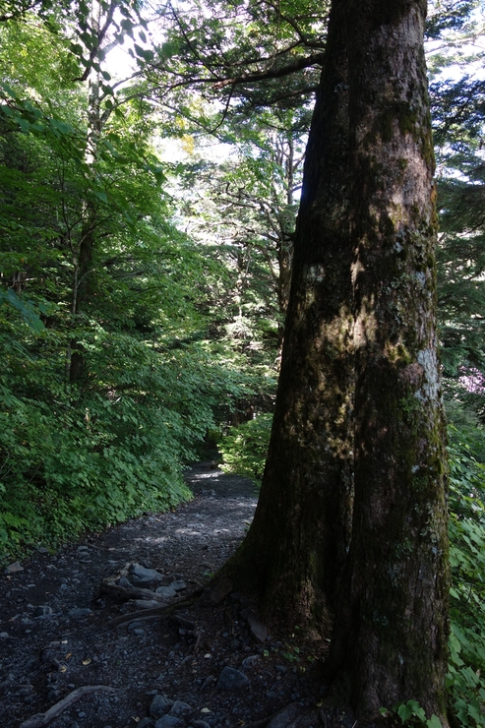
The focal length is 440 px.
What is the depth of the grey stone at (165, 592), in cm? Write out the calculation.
Edges: (155, 590), (176, 593)
Actual size ~ 19.3 cm
Size in the image = sqrt((176 - 155)**2 + (593 - 590)**2) = 21 px
Depth = focal length * actual size / size in the image = 440 * 19.3 / 21 = 404.4 cm
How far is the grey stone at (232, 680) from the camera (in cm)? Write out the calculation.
Edges: (217, 681), (249, 681)
Actual size ~ 18.6 cm
Size in the image = 249 - 217 = 32 px
Depth = focal length * actual size / size in the image = 440 * 18.6 / 32 = 255.8 cm
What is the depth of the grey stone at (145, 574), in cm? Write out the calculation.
Edges: (128, 570), (161, 582)
Actual size ~ 35.1 cm
Size in the image = sqrt((161 - 128)**2 + (582 - 570)**2) = 35 px
Depth = focal length * actual size / size in the image = 440 * 35.1 / 35 = 441.3 cm
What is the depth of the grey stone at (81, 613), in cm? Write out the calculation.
Edges: (67, 612), (92, 613)
Actual size ~ 20.9 cm
Size in the image = sqrt((92 - 67)**2 + (613 - 612)**2) = 25 px
Depth = focal length * actual size / size in the image = 440 * 20.9 / 25 = 367.8 cm
